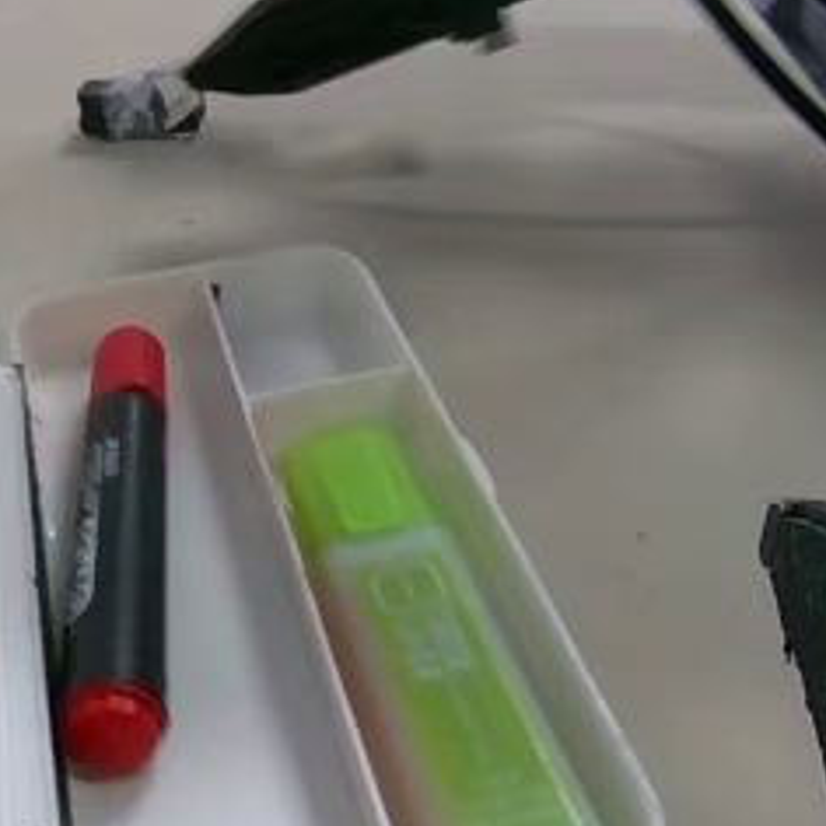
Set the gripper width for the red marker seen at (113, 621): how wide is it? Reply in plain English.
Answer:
1.5 cm, roughly.
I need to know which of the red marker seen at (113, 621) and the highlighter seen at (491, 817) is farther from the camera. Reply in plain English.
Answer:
The red marker is more distant.
